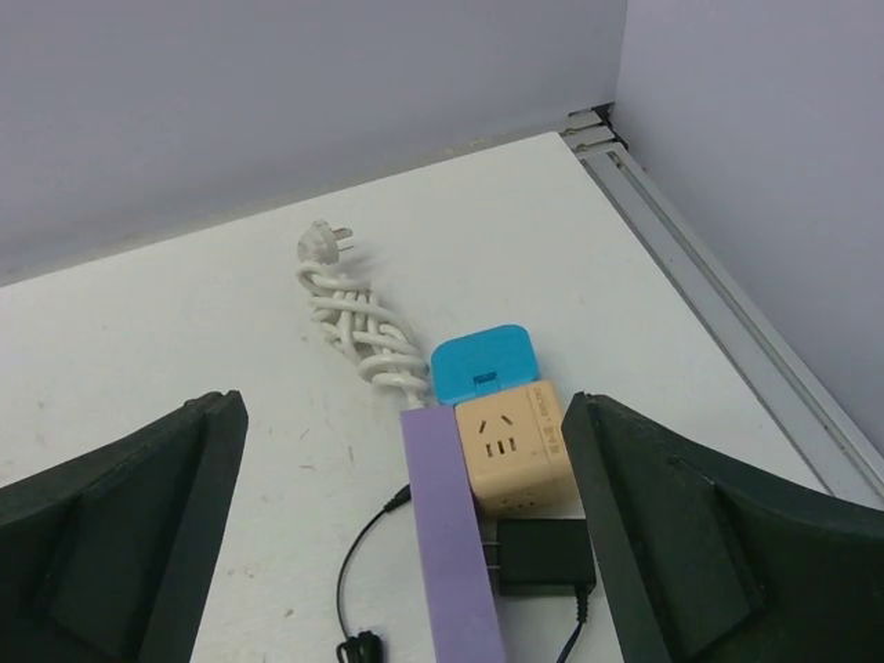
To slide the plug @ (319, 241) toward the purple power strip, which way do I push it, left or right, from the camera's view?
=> right
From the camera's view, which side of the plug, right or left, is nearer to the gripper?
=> right
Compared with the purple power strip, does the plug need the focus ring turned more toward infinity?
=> yes
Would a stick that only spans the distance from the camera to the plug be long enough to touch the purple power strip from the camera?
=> yes
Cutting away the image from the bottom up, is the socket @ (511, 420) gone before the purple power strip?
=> no
